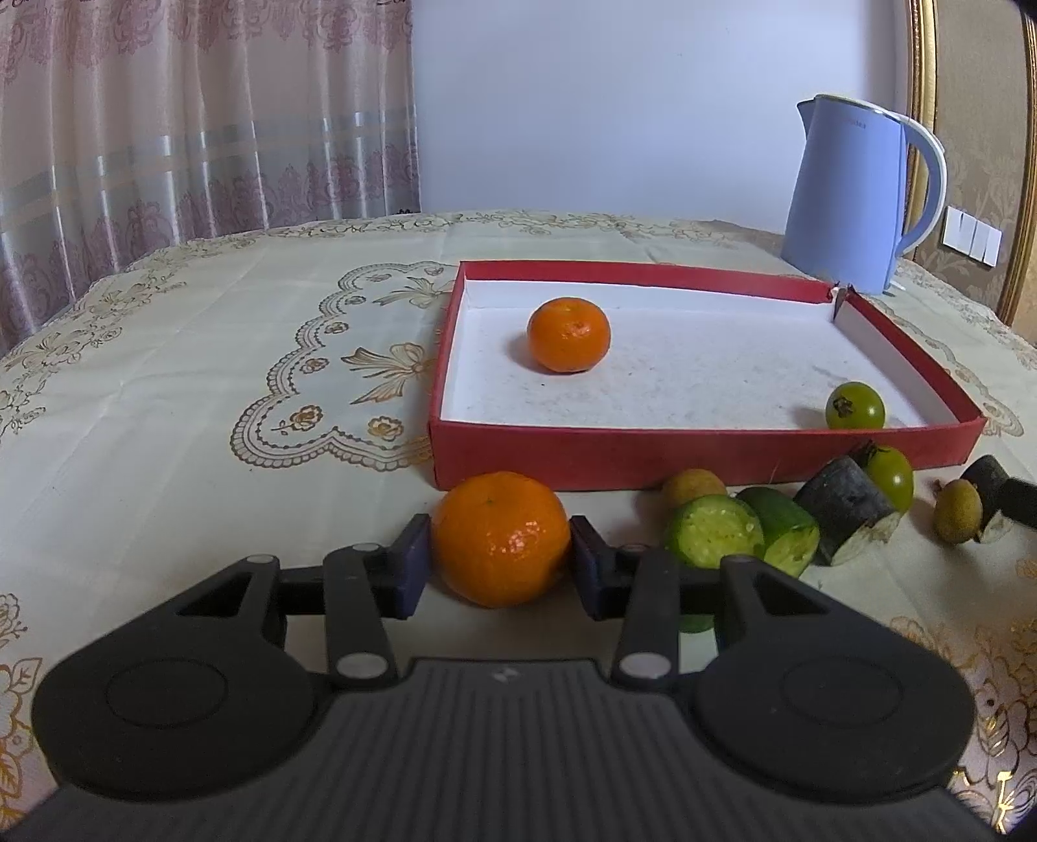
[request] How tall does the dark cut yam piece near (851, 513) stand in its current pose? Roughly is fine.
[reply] 3 cm
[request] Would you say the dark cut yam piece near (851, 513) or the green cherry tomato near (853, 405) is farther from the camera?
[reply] the green cherry tomato
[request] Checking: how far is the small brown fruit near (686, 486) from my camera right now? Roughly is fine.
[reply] 16 cm
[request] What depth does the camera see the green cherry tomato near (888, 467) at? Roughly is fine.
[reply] 16 cm
